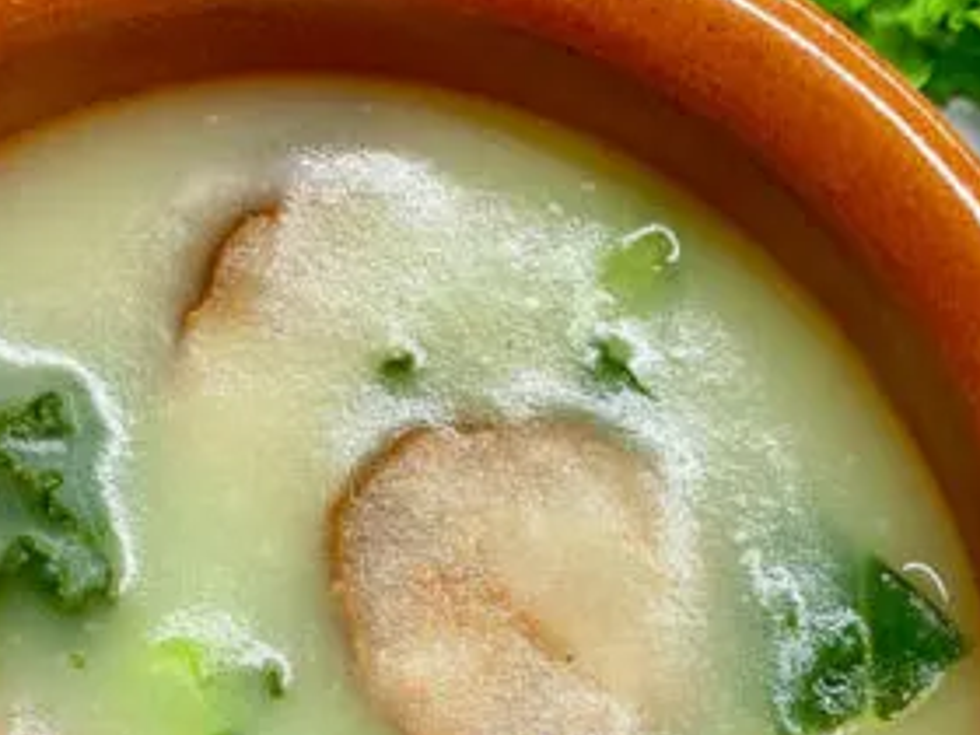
So how far away from us is the sausage slice at pixel column 512, row 593 in this picture in mm? Answer in a sentence.

Its depth is about 369mm.

How far is point column 460, row 512 from me, looking through this camera in mm? Answer in a sentence.

I'd estimate 363mm.

Calculate the distance from the sausage slice at pixel column 512, row 593 to point column 845, row 327. (in mm) Tell me briefly.

Roughly 40mm.

Let me know the depth of point column 824, row 323. (in mm) Tell me briefly.

About 365mm from the camera.

Estimate, in the real 3D scene, the distance from point column 166, row 698 to point column 460, row 512. (in mm) Tell me briefly.

Estimated: 33mm.

Find the distance between point column 166, row 698 and the camera. (in mm) Tell me briefly.

About 364mm.

Estimate how far from the lens point column 845, row 327 is. (in mm) Tell me briefly.

About 363mm.

